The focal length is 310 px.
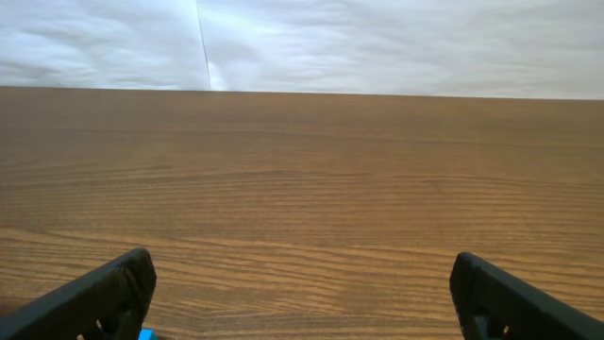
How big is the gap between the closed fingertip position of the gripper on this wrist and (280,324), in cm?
17.2

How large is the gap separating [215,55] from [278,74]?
12.5cm

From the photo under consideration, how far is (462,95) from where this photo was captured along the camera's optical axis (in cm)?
60.6

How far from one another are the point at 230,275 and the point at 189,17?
476 millimetres

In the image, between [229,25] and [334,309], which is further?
[229,25]

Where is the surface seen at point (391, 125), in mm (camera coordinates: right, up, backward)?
(151, 80, -514)

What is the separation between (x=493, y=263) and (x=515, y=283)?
257mm

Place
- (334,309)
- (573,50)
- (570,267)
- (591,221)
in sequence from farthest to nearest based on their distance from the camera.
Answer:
(573,50) > (591,221) > (570,267) > (334,309)

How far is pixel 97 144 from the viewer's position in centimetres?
47.0

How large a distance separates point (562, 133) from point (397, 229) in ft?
1.225

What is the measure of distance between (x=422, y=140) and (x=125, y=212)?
0.417 m

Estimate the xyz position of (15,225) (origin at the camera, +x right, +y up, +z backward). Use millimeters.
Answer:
(-311, -57, -335)

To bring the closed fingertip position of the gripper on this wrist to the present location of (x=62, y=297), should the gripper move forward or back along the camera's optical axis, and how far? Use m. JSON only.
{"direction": "back", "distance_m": 0.031}

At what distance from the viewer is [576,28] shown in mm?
521

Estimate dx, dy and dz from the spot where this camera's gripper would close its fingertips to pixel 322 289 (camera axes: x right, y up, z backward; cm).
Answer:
(1.9, -7.1, -17.1)

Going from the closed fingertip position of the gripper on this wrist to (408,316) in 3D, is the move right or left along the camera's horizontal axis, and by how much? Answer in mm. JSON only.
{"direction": "right", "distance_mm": 87}

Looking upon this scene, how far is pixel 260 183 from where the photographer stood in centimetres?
39.2

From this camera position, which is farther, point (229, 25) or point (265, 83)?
point (265, 83)

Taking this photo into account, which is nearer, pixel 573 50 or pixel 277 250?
pixel 277 250

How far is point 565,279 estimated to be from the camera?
277 millimetres

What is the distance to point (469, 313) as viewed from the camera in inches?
3.49

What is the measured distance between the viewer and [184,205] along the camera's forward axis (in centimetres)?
36.1

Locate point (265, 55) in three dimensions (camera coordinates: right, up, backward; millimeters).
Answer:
(-66, 223, -582)

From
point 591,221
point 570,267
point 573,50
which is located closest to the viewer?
point 570,267

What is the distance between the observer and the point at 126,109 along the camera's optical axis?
22.37 inches

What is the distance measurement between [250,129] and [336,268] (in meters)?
0.291

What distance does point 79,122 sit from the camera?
0.528m
